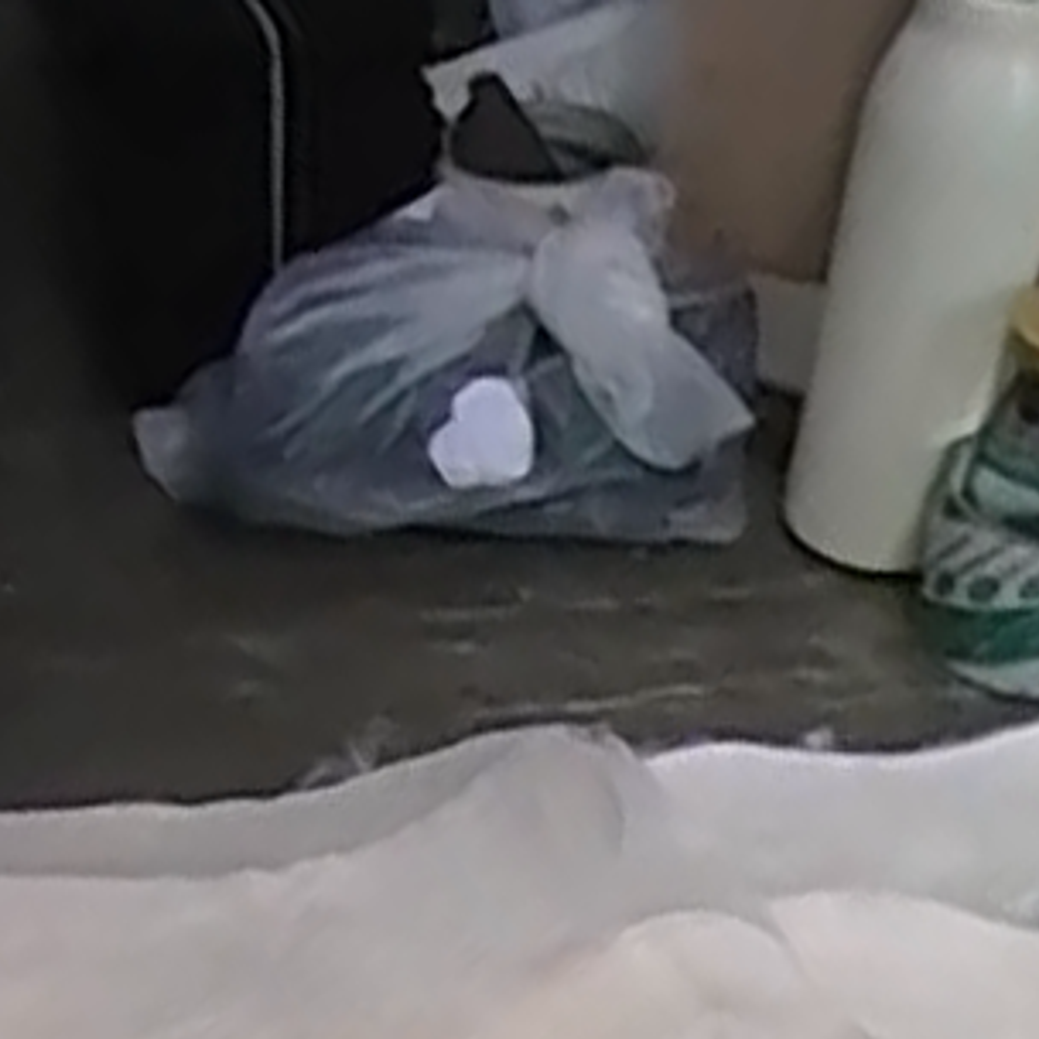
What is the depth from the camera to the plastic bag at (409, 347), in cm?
81.9
